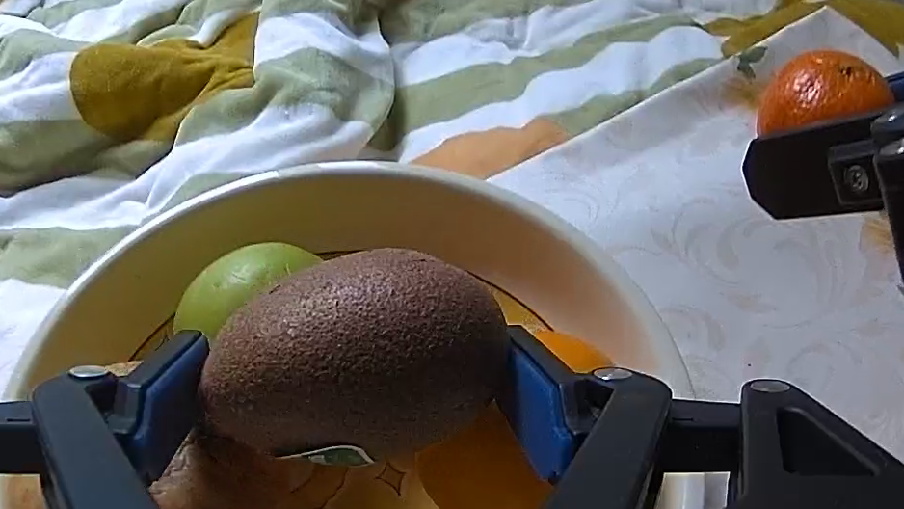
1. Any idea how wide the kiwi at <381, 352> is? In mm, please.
34
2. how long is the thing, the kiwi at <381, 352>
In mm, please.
53
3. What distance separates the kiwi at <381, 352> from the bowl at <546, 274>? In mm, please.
113
